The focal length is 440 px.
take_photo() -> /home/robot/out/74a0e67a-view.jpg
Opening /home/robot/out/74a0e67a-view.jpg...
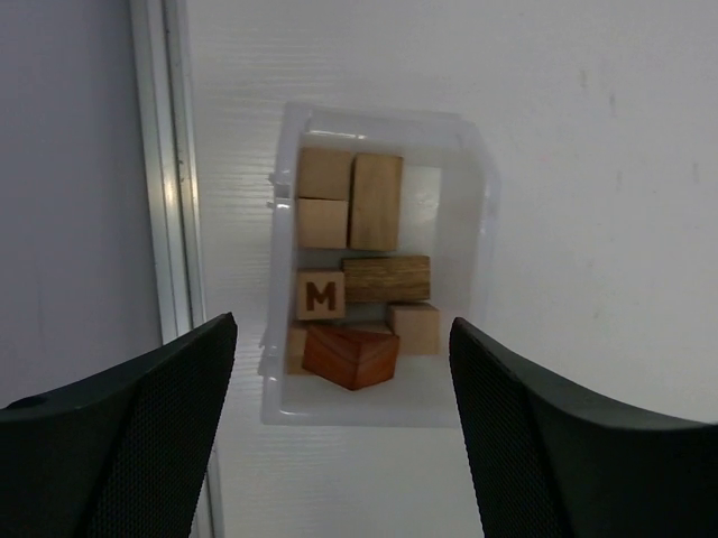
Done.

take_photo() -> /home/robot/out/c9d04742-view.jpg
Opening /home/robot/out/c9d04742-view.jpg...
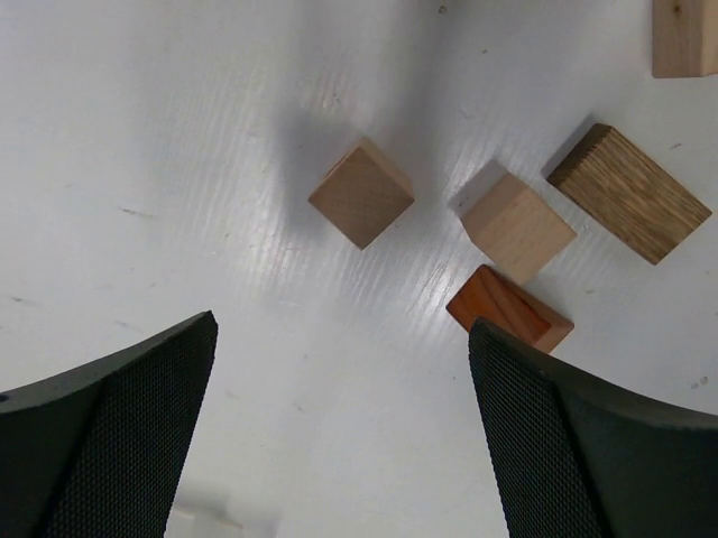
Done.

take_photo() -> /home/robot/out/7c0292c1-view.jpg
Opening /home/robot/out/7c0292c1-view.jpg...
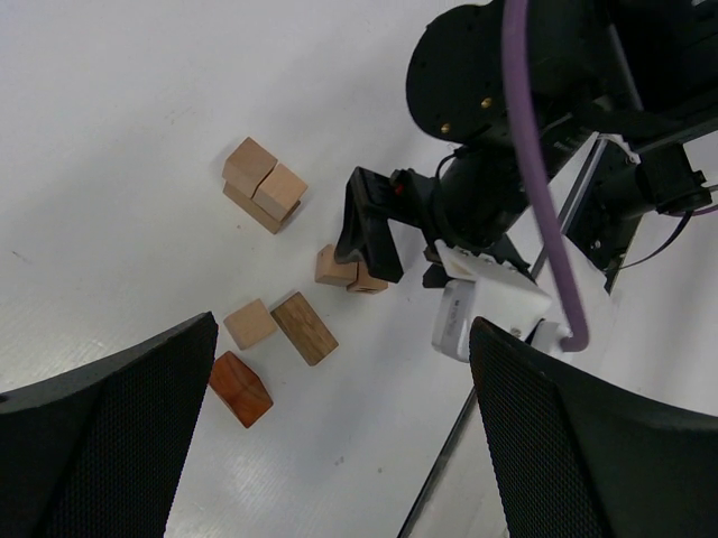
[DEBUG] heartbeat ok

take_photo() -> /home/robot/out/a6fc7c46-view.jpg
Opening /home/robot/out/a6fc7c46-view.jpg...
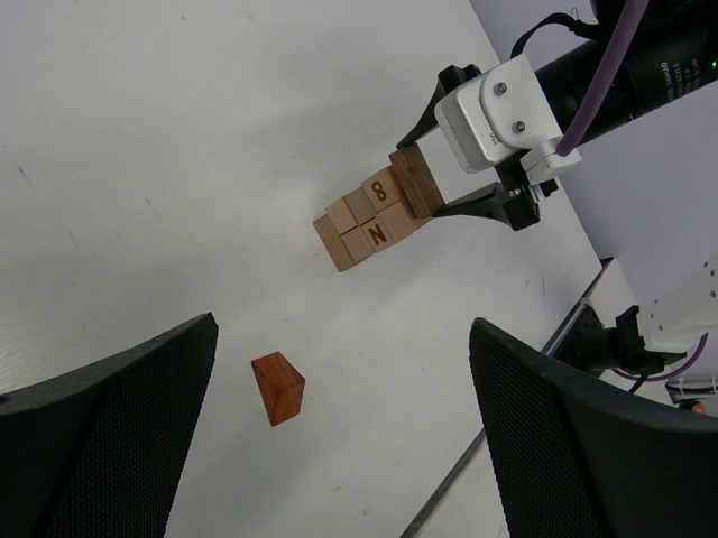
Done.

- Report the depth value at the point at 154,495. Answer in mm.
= 106
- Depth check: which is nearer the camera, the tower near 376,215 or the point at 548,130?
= point at 548,130
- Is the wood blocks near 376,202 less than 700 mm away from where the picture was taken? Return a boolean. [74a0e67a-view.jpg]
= true
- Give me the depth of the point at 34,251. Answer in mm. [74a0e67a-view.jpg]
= 198
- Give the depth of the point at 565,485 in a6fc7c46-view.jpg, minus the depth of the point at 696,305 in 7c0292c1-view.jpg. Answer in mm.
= -569
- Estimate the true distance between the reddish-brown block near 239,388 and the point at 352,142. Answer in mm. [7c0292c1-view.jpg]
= 269
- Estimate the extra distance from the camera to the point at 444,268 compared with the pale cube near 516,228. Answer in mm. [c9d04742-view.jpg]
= 40
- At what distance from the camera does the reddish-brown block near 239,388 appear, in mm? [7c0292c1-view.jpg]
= 336
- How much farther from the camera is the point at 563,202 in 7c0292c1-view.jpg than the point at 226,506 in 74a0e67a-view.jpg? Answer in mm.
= 254
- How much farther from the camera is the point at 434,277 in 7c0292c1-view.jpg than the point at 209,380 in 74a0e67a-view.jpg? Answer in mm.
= 267
